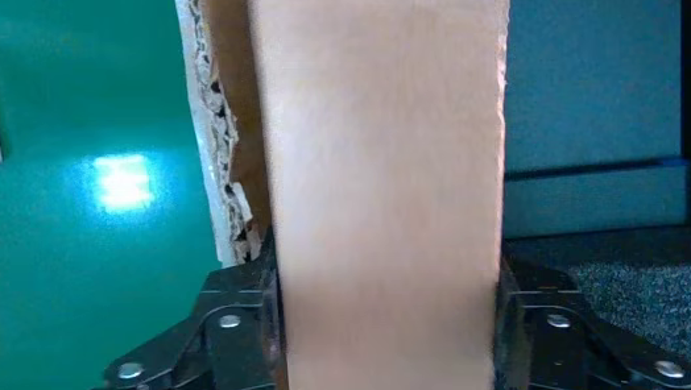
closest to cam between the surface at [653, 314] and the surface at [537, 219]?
surface at [653, 314]

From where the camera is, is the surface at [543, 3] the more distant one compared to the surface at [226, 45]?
yes

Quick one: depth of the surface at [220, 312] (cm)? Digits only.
12.6

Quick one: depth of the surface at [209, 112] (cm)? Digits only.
17.7

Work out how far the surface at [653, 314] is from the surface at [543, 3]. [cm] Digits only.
21.0

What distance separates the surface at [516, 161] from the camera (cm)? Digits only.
41.0

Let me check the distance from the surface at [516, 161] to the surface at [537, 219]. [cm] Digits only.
4.5

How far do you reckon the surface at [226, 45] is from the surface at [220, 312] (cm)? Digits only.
8.9

